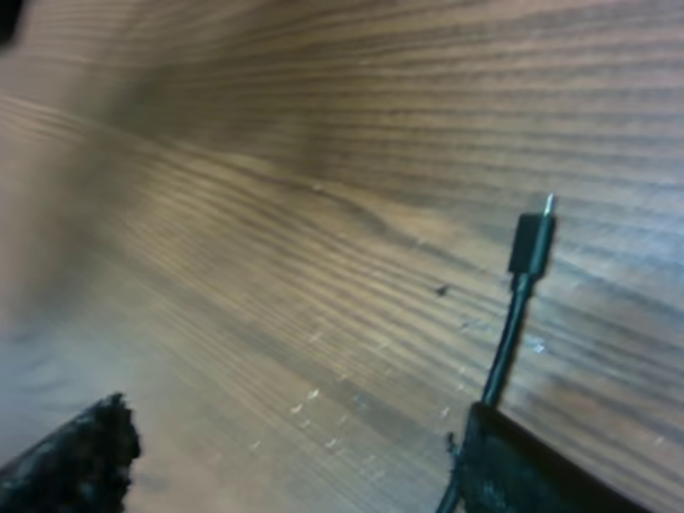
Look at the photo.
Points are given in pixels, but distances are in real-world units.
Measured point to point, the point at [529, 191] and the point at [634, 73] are 5 cm apart.
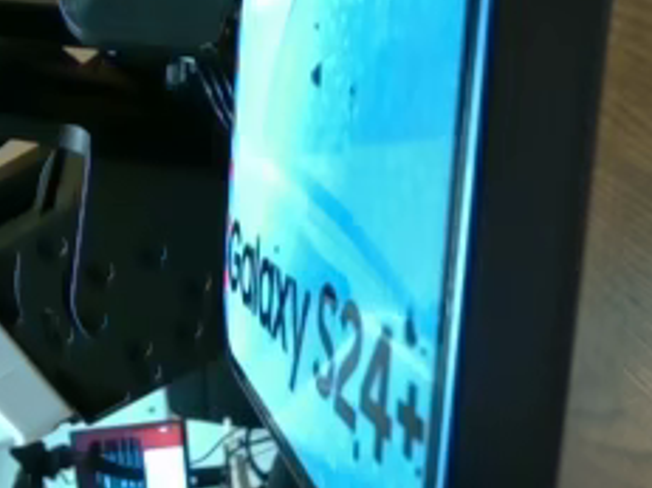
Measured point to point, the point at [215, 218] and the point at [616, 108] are 17 cm apart.
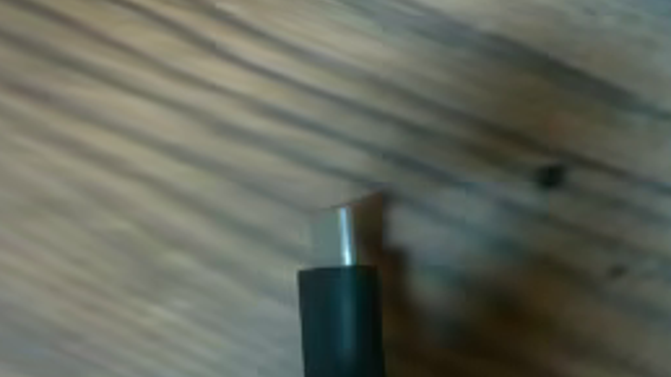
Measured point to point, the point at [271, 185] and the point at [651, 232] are 5 cm apart.
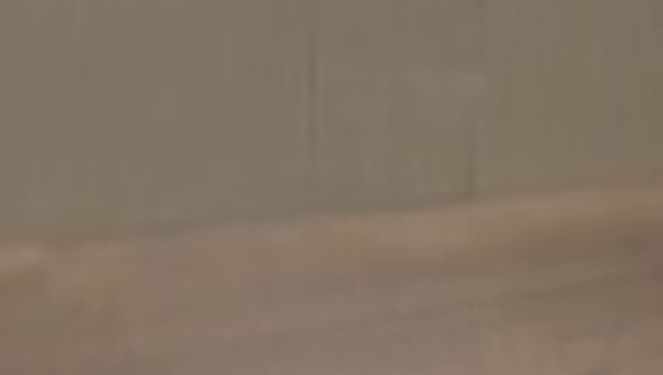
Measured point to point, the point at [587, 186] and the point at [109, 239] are 44 cm apart.
